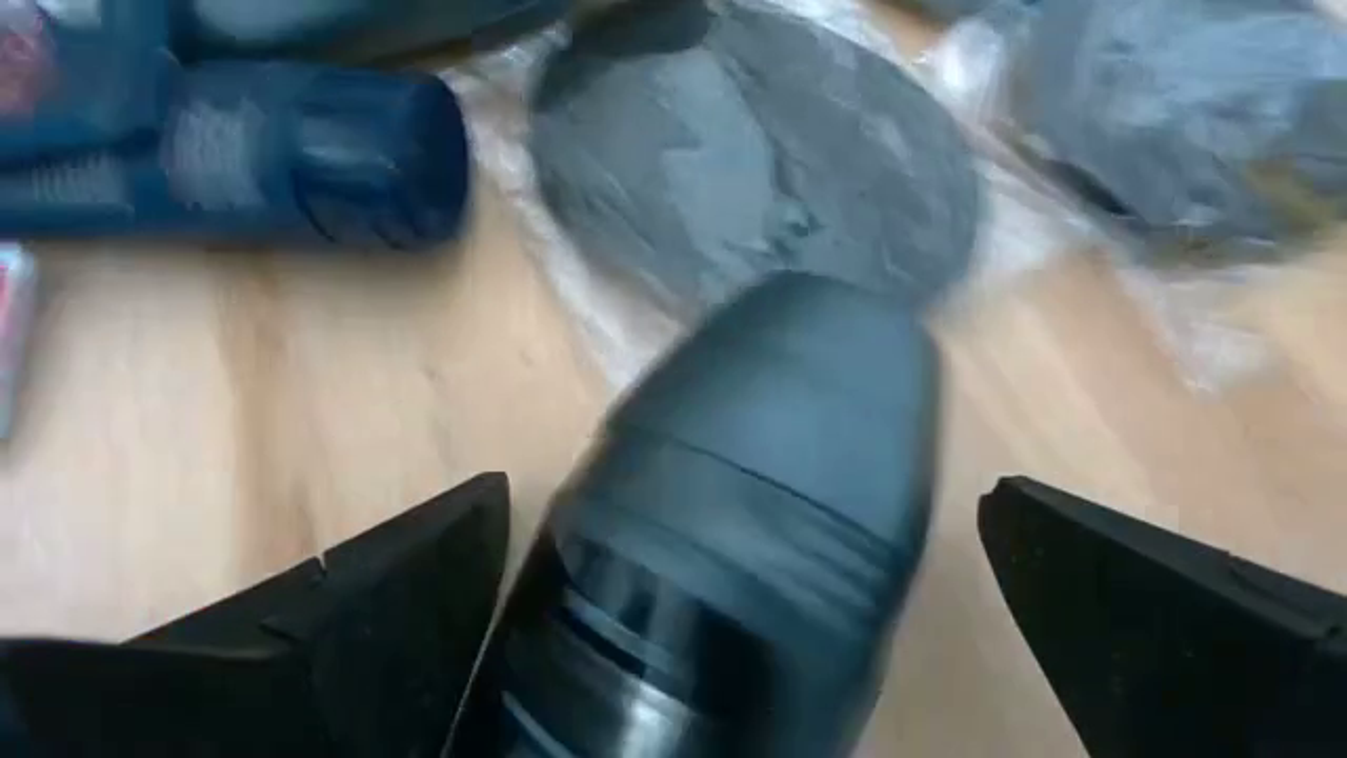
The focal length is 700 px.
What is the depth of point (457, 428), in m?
0.114
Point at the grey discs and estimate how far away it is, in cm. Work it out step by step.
Pixel: (758, 158)
Edge pixels: (531, 162), (973, 162)
Apparent size = 973 − 531 = 442 px
Physical size ≈ 9.0 cm
Distance from the camera = focal length × physical size ÷ apparent size = 700 × 9.0 ÷ 442 = 14.3 cm
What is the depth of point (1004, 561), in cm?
10.2
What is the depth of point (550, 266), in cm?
12.8
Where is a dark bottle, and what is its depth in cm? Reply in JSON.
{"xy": [737, 527], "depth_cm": 8.2}
